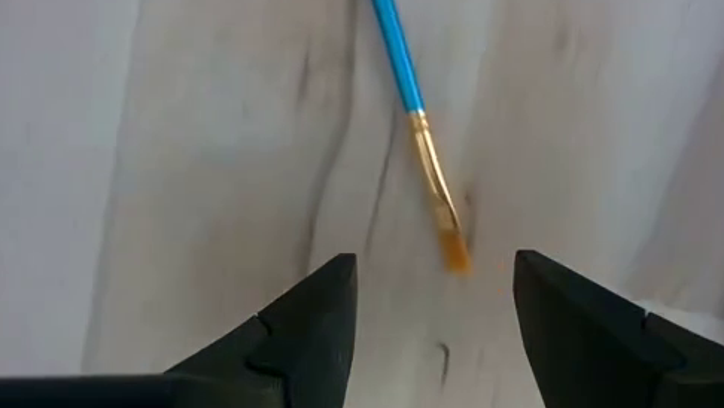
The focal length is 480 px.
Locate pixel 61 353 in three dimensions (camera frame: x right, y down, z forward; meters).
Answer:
(-0.081, 0.040, 0.138)

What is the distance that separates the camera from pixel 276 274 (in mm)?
131

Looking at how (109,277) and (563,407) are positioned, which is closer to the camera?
(563,407)

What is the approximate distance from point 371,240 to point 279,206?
0.085 ft

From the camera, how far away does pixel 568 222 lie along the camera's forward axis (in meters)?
0.124

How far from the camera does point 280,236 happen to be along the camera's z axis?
0.428 feet

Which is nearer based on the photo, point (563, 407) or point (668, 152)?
point (563, 407)

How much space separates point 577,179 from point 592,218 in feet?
0.036

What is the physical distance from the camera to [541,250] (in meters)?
0.125

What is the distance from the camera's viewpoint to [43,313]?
0.138 m

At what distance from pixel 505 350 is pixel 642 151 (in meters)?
0.064

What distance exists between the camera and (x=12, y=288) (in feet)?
0.452

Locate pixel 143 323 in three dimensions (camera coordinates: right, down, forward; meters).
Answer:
(-0.058, 0.032, 0.135)

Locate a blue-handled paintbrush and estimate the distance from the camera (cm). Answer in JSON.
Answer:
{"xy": [405, 88], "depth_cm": 12.3}

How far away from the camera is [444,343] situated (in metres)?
0.129

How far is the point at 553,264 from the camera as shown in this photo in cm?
9.5

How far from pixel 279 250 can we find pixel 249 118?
36 mm
